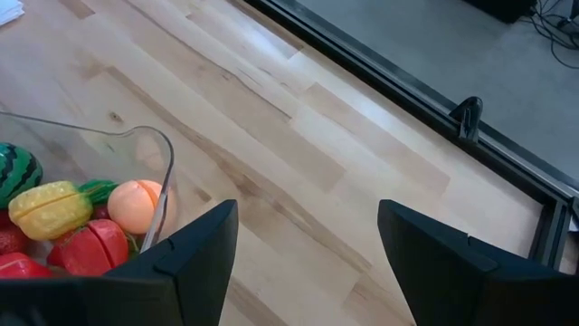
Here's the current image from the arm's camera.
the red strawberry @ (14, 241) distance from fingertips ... 282 mm
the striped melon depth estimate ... 255 mm
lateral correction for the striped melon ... left 244 mm
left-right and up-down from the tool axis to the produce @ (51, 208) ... left 210 mm; down 67 mm
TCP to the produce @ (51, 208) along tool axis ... 120 mm
